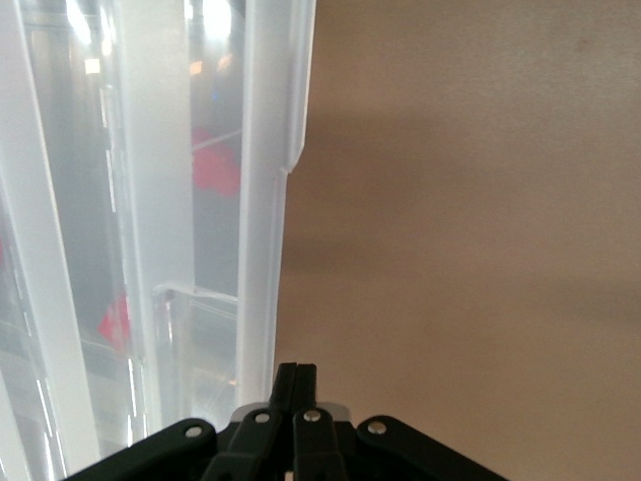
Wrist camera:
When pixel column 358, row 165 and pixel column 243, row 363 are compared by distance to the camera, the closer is pixel column 243, row 363.
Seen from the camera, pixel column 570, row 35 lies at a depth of 22.8 centimetres.
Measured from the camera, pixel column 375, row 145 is 27.9 centimetres away.
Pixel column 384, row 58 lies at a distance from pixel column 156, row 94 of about 15.4 centimetres.
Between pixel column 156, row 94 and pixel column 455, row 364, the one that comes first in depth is pixel column 156, row 94.
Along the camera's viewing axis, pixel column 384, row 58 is 25.8 centimetres out.
